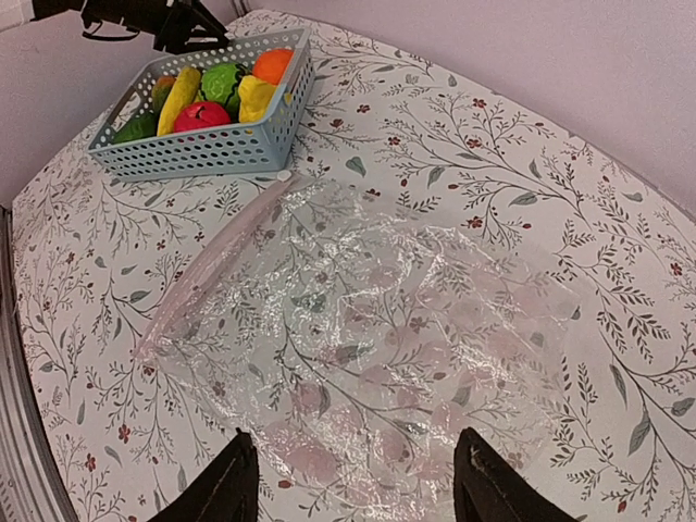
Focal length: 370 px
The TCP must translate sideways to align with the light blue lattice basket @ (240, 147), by 11.7cm to the left.
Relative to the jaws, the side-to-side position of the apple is 17.4cm to the left.
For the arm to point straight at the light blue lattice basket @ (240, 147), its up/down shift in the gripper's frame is 3.6cm up.
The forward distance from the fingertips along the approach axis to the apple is 37.1cm.
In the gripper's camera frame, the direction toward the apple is up.
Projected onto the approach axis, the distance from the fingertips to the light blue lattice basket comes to 33.0cm.
